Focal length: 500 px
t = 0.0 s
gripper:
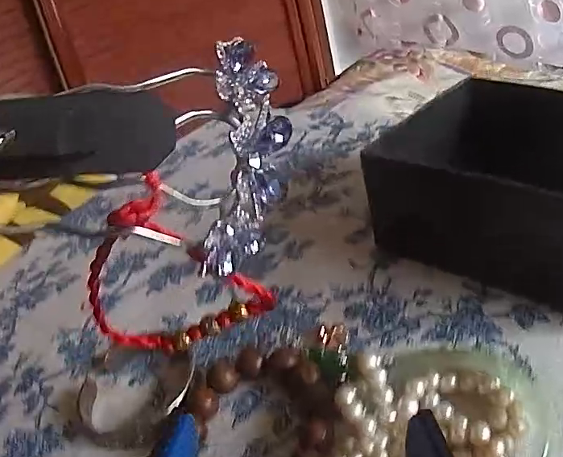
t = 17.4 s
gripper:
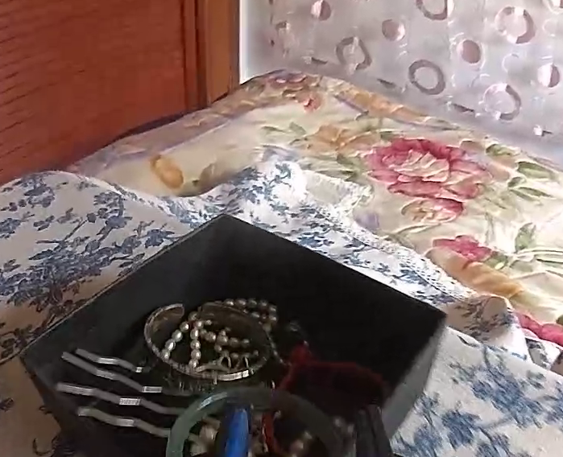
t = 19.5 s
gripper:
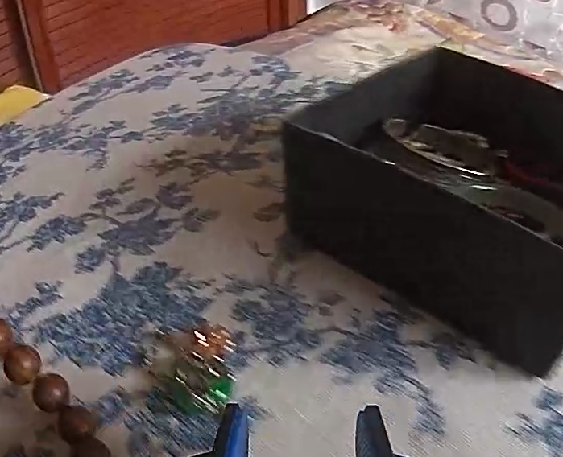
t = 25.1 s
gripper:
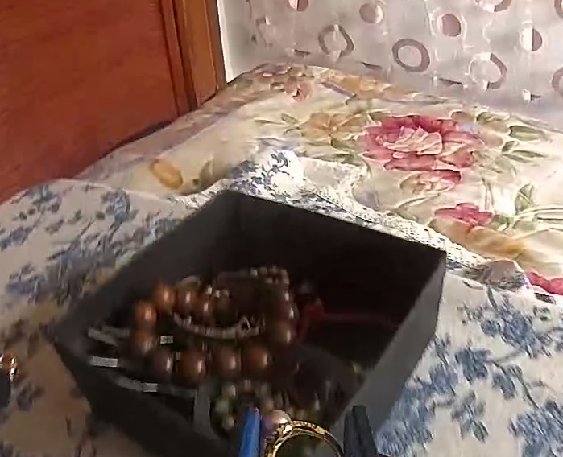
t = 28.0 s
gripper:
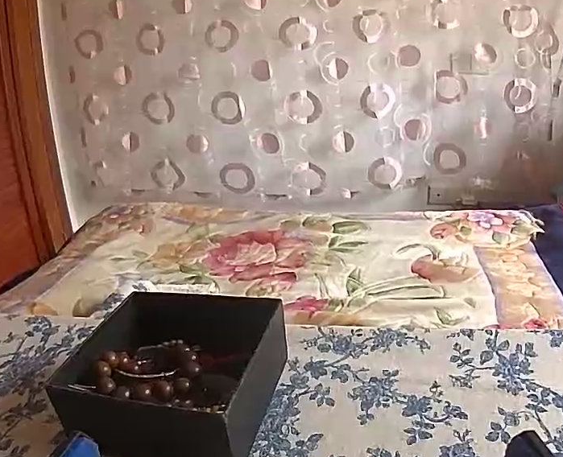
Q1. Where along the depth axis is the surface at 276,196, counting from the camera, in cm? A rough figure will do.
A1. Maybe 225 cm.

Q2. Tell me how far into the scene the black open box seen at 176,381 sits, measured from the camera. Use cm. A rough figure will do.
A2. Close to 31 cm.

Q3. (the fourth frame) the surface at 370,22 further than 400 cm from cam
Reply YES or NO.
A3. NO.

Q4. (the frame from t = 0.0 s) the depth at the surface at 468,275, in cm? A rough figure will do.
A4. 22 cm or so.

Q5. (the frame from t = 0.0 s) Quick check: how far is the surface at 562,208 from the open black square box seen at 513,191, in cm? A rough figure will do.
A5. They're about 2 cm apart.

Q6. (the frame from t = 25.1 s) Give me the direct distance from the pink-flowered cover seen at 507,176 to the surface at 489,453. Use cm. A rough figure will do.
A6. approx 86 cm

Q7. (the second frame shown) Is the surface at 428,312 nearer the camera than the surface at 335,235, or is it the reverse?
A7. Going with the surface at 428,312.

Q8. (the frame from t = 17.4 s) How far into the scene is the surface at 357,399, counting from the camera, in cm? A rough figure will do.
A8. It's about 22 cm away.

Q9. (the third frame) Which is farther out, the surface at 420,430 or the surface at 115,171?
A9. It would be the surface at 115,171.

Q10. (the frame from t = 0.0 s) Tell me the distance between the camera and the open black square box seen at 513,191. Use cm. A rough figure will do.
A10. It's about 18 cm away.

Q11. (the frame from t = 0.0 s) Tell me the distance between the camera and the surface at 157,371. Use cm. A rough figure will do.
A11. The camera is 22 cm from the surface at 157,371.

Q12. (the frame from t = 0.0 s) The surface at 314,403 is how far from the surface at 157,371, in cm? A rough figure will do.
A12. About 8 cm apart.

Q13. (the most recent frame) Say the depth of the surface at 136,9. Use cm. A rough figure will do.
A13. 202 cm or so.

